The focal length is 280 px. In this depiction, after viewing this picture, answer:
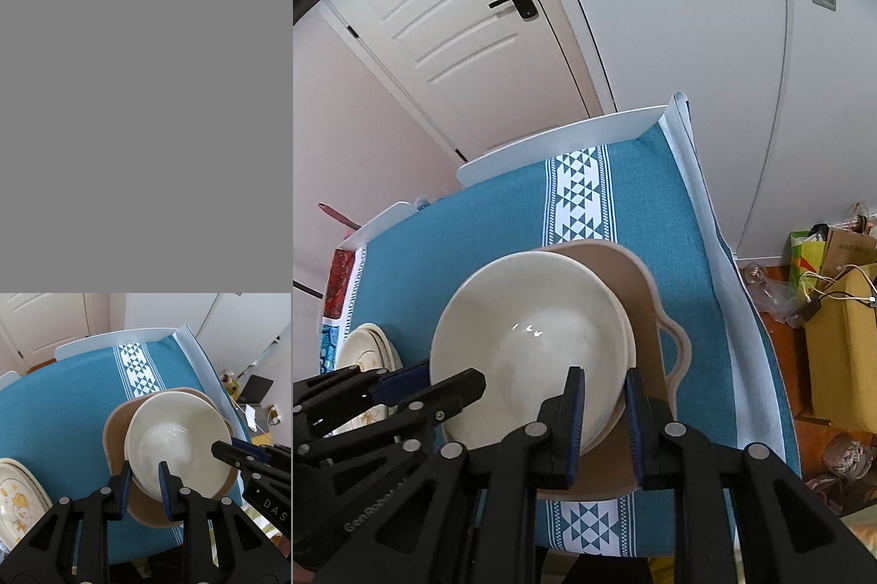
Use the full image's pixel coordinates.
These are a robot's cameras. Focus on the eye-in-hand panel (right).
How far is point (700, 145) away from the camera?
1.514ft

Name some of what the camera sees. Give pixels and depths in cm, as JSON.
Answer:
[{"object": "handle", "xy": [684, 348], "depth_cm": 12.4}]

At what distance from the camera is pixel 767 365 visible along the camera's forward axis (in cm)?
12.7

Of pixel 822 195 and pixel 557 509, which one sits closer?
pixel 557 509

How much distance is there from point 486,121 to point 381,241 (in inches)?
42.98

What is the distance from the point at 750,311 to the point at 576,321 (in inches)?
3.89

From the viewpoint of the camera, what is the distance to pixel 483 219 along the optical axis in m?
0.294

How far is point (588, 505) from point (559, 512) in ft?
0.088

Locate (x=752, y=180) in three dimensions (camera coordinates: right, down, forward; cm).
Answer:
(38.2, -26.5, 51.4)

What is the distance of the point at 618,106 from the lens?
39.4cm

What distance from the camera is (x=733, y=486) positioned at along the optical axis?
5.5 cm

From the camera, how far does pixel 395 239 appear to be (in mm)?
356

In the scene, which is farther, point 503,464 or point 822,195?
point 822,195

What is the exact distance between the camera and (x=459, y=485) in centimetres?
5.1

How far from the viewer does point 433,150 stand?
1.166 meters

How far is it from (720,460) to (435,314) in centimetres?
29.3

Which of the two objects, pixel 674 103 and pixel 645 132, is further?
pixel 645 132

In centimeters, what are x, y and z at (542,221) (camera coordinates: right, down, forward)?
(-4.2, -6.9, 26.3)
